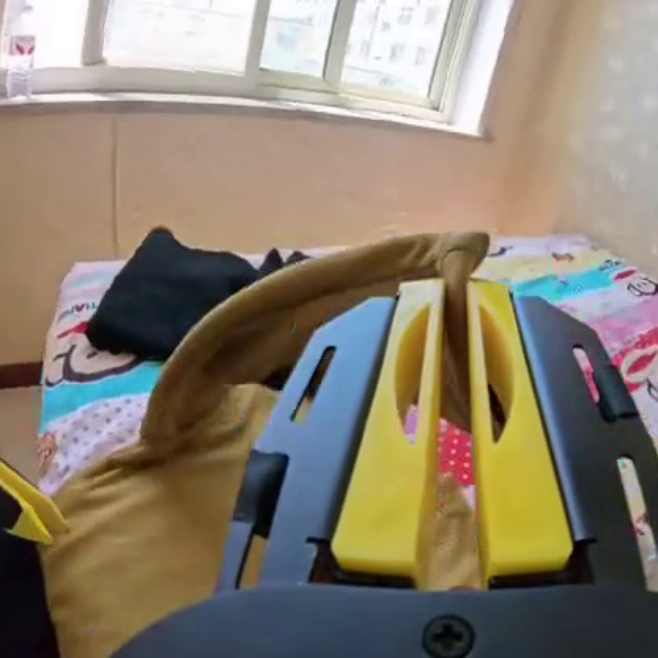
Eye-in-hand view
The distance from the camera to the spot at 177,244 is one hundred centimetres.
The distance from the camera to the spot at 114,290 is eighty-one centimetres.
For the spot at 76,323 versus the spot at 502,139, the deeper object is the spot at 502,139.
Along the camera's viewing axis, the spot at 632,112 is one hundred thirty-one centimetres out.
Straight-line distance, the spot at 502,139 to the spot at 578,192: forty-two centimetres.
The estimated depth of the spot at 578,192 from the camera is one hundred sixty-two centimetres.
Looking through the camera, the spot at 586,224 is about one hundred sixty-one centimetres away.
